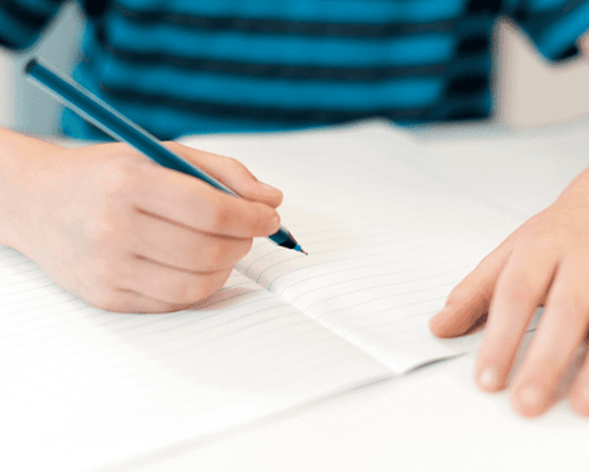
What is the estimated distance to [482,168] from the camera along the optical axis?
61 centimetres

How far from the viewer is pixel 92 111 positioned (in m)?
0.34

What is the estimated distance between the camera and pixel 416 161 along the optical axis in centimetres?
59

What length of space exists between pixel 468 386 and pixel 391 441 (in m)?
0.06

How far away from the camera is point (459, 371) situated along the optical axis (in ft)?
1.14

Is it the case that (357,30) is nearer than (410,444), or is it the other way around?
(410,444)

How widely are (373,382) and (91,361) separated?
13 centimetres

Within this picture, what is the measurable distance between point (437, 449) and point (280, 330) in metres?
0.10

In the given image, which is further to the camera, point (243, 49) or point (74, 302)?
point (243, 49)

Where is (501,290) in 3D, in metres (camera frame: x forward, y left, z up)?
(0.35, -0.10, -0.03)

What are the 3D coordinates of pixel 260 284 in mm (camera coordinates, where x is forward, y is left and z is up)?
(407, 19, -27)

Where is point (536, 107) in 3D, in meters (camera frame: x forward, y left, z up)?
(1.56, -0.51, 0.27)

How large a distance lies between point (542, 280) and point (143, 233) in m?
0.20

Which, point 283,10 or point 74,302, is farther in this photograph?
point 283,10

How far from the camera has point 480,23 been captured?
0.83 meters

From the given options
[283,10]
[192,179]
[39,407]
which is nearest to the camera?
[39,407]

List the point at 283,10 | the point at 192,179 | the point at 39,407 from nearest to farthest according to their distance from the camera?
the point at 39,407 < the point at 192,179 < the point at 283,10

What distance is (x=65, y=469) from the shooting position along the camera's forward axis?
0.27 meters

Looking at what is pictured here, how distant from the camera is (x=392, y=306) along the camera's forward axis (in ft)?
1.27

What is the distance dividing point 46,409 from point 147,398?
0.04 meters

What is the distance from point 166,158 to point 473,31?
0.58 meters

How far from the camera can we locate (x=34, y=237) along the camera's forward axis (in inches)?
15.5

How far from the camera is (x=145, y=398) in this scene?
31 cm
